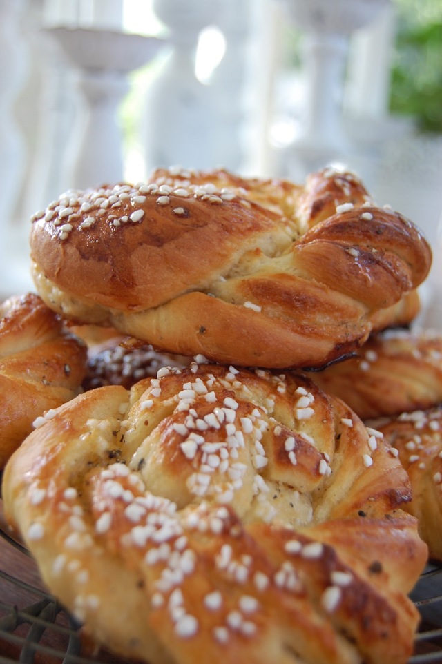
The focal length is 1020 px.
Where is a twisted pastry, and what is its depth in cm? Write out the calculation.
Pixel: (229, 266)
Edge pixels: (33, 255), (425, 274)
Size in pixels = sqrt((425 - 33)^2 + (274 - 255)^2) = 392 px
Real size: about 10.5 cm
Depth = focal length * real size / size in pixels = 1020 * 10.5 / 392 = 27.3 cm
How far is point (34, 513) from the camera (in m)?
0.24
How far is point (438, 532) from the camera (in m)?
0.28
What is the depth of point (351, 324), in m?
0.28
